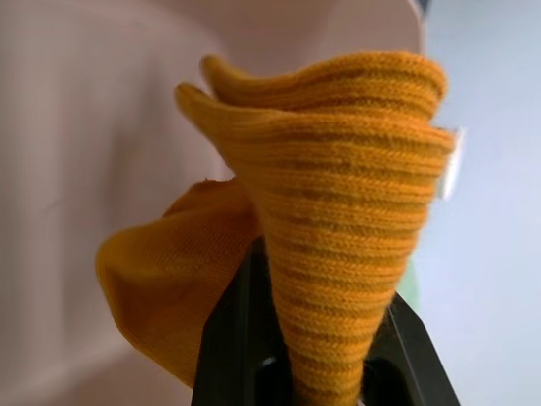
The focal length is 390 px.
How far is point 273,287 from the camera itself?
0.06 m

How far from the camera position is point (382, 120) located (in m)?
0.05

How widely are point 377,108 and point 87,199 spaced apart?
134 millimetres

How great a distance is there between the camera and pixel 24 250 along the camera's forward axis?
0.14 meters

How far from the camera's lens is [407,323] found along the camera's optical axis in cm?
6.7

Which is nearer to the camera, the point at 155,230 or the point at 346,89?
the point at 346,89

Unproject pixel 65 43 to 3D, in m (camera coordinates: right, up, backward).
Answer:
(-0.073, 0.057, -0.134)

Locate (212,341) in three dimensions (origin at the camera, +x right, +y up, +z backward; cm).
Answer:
(-0.9, -2.2, -6.2)

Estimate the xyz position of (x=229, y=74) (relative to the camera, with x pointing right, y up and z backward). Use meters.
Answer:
(-0.008, 0.026, -0.077)

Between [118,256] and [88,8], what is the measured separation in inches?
3.60

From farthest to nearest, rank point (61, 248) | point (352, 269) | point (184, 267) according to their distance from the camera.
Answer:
point (61, 248) → point (184, 267) → point (352, 269)

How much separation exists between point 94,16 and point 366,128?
0.13 m

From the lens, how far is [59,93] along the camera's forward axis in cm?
13.7

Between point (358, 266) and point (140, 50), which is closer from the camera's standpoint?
point (358, 266)

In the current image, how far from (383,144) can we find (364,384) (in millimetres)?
37

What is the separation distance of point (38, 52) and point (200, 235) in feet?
0.29

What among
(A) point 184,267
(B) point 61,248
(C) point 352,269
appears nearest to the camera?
(C) point 352,269

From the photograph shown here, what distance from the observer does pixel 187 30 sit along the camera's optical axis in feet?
0.56

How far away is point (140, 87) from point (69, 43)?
0.03m

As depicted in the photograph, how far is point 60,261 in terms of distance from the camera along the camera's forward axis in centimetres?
14.8

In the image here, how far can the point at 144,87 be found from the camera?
164 millimetres

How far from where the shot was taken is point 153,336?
110 mm

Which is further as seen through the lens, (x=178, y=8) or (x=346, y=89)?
(x=178, y=8)
